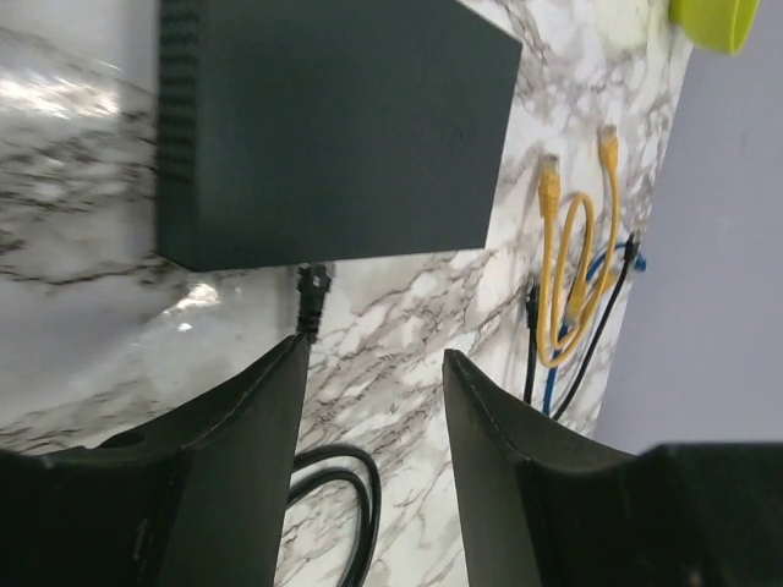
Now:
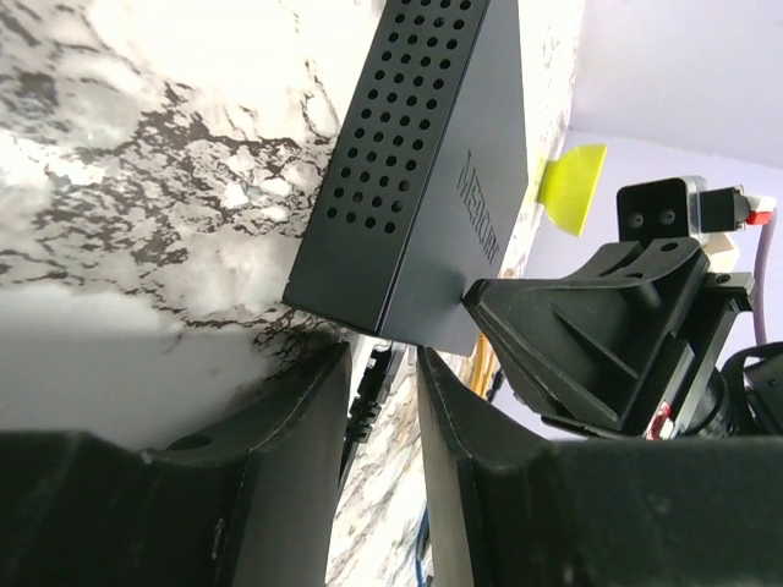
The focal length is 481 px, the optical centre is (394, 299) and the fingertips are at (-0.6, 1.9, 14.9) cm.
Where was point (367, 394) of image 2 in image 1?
[303, 303]
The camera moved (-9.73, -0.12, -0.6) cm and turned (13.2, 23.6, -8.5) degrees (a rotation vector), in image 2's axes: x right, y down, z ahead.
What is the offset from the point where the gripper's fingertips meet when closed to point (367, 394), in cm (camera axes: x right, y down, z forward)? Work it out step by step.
Same point in image 1: (303, 303)
Lens distortion: small
Corrected for the turn = (303, 303) rotated by (-13.2, -23.6, 8.5) degrees = (50, 395)
Parallax in x = 50 - 367 = -317 px
Pixels from centre = 50 - 394 = -344 px
Depth = (focal length × move right - pixels from centre × move ahead) / parallax = (481 × (-9.73) - (-344) × (-0.6)) / (-317) = (-4680.13 - 206.4) / (-317) = -4886.53 / (-317) = 15.4 cm
Right of the camera = (x - centre x) × depth / focal length = (367 - 394) × 15.4 / 481 = -0.9 cm
Down from the camera = (y - centre y) × depth / focal length = (394 - 299) × 15.4 / 481 = 3.0 cm
Offset = (right, down, depth) - fingertips = (-0.9, 3.0, 15.4) - (-0.6, 1.9, 14.9) = (-0.3, 1.1, 0.5) cm
Between the fingers? maybe
